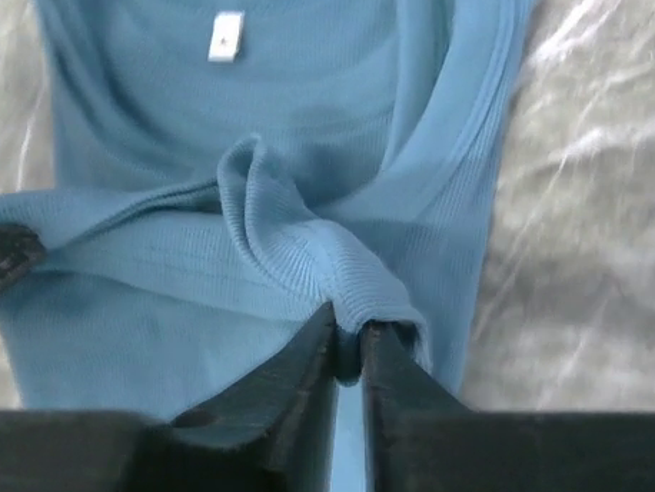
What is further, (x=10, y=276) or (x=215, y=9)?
(x=215, y=9)

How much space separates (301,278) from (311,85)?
0.280 feet

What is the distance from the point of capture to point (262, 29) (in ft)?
0.696

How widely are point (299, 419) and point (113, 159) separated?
17.9 cm

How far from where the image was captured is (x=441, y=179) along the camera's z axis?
0.625 ft

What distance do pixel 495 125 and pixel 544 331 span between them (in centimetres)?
7.6

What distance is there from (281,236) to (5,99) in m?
0.178

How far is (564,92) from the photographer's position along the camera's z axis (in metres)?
0.182

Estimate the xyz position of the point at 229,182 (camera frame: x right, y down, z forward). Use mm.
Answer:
(-31, -21, 185)

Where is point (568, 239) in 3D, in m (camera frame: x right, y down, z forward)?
(0.084, -0.002, 0.190)

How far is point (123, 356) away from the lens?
234mm

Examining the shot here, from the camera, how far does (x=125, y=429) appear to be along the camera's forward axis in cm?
3.7

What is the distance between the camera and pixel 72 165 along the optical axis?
247 mm

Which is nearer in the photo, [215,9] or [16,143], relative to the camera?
[215,9]

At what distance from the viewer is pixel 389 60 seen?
19.4 cm

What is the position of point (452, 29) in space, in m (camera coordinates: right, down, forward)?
(0.041, -0.071, 0.182)

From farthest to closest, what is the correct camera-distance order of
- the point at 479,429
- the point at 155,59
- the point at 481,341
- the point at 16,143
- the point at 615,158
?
the point at 16,143
the point at 155,59
the point at 481,341
the point at 615,158
the point at 479,429

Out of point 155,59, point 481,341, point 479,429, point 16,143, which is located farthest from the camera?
point 16,143

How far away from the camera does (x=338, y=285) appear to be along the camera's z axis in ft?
0.466

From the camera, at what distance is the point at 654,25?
169mm

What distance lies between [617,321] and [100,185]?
20.8 cm

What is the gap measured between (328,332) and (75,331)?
0.146 meters

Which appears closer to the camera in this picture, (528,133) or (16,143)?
(528,133)
